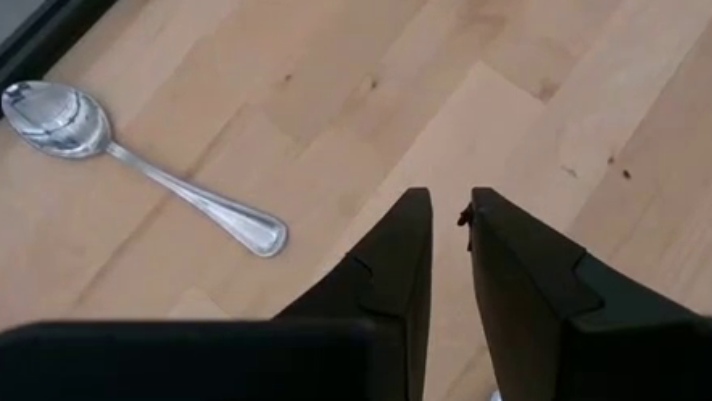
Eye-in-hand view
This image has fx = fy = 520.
If someone crossed the slim silver handle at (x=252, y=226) over to the gripper's opposite side, would it move right or left as seen by the camera?
right
When laying out callouts, which side of the slim silver handle, left or right, is farther from the gripper?
left
